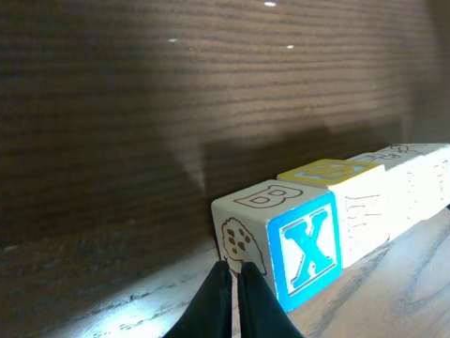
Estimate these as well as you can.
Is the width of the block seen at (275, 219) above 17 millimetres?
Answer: Yep
